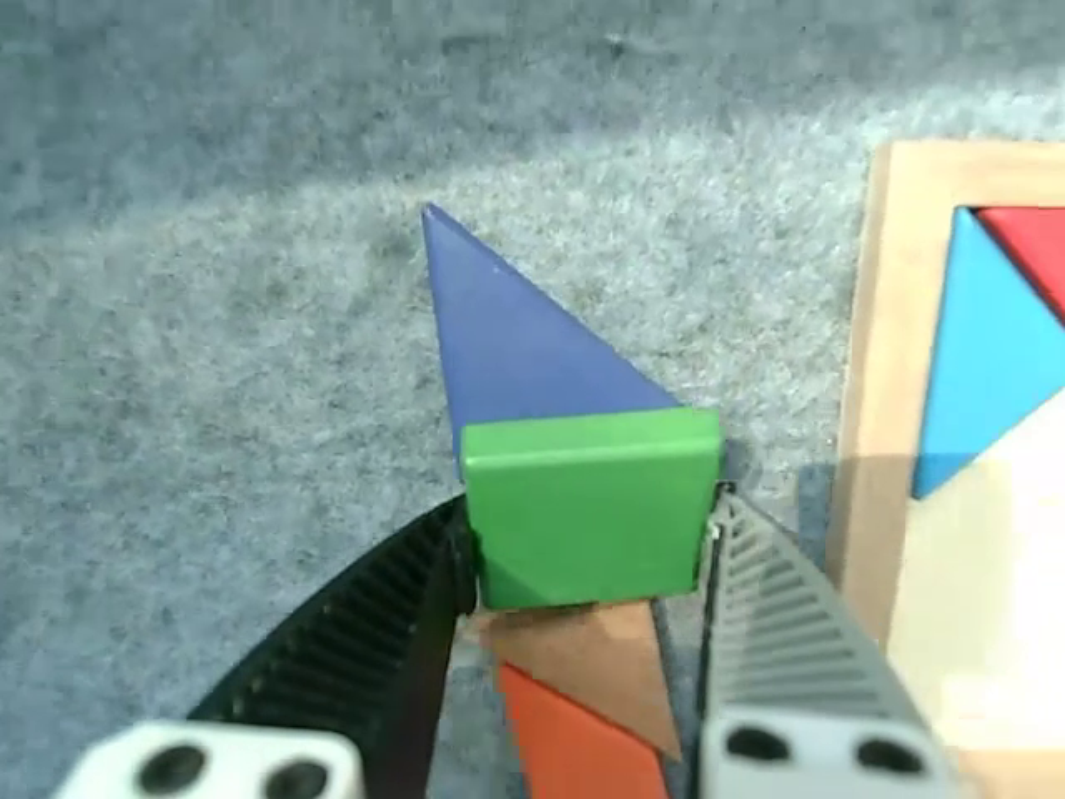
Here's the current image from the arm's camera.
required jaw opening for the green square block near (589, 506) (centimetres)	3.8
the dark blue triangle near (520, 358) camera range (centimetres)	12.4
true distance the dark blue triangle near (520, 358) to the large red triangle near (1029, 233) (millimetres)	81
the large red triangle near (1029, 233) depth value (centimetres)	11.6
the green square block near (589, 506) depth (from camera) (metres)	0.119
